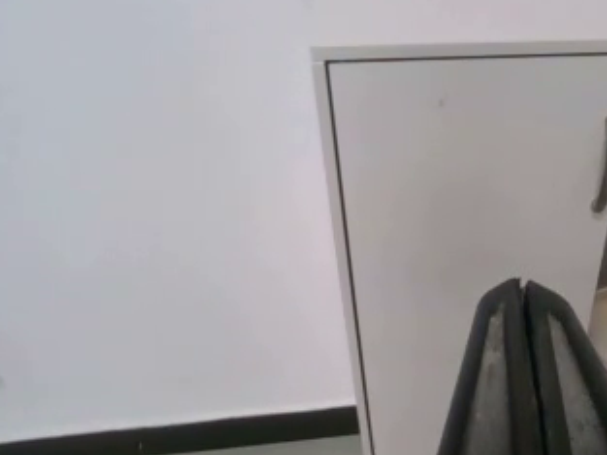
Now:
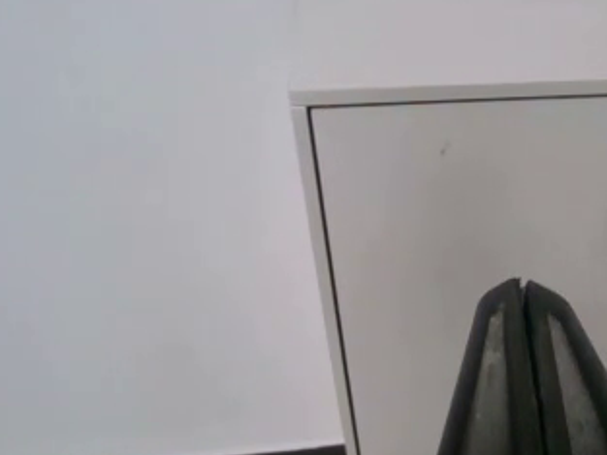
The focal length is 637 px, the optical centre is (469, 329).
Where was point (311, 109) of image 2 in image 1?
[328, 64]
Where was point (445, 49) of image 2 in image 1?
[443, 16]
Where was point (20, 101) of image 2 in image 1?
[60, 73]
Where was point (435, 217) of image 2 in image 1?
[435, 163]
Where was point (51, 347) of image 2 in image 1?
[79, 307]
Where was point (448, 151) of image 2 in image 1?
[447, 103]
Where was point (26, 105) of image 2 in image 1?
[65, 77]
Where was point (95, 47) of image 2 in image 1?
[129, 23]
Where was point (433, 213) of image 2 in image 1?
[433, 159]
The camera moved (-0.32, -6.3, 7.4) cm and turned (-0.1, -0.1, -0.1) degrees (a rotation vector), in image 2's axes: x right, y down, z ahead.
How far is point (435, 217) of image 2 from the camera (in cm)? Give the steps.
Match in image 1: (435, 163)
Lens distortion: small
Corrected for the turn = (435, 163) rotated by (0.1, 0.1, 0.1) degrees = (436, 162)
Disparity in y = 162 − 217 = -55 px
Pixels from centre = 162 − 329 = -167 px
Depth = (focal length × move down − pixels from centre × move ahead) / disparity = (637 × (-6.3) − (-167) × 7.4) / (-55) = (-4013.1 − (-1235.8)) / (-55) = -2777.3 / (-55) = 50.5 cm
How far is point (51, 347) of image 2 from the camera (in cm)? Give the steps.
Match in image 1: (79, 307)
Lens distortion: small
Corrected for the turn = (79, 307) rotated by (0.1, 0.1, 0.1) degrees = (81, 305)
Disparity in y = 305 − 347 = -42 px
Pixels from centre = 305 − 329 = -24 px
Depth = (focal length × move down − pixels from centre × move ahead) / disparity = (637 × (-6.3) − (-24) × 7.4) / (-42) = (-4013.1 − (-177.6)) / (-42) = -3835.5 / (-42) = 91.3 cm
